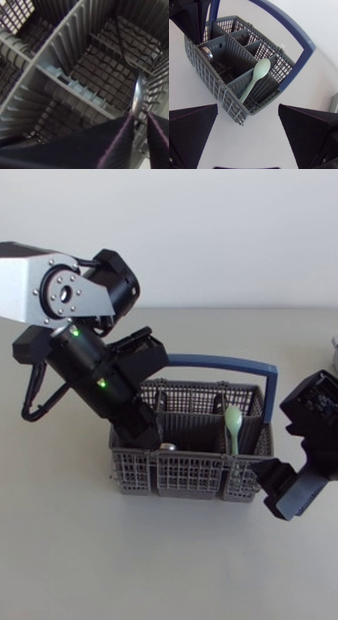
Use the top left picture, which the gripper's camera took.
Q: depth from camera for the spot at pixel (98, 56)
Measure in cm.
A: 23.5 cm
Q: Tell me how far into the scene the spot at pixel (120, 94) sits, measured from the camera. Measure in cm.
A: 22.8 cm
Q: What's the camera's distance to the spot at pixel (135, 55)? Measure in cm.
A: 23.6 cm
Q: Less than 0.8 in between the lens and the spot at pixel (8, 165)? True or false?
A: false
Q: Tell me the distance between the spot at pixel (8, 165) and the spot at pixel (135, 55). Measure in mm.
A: 210 mm
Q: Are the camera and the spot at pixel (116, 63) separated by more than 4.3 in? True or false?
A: true
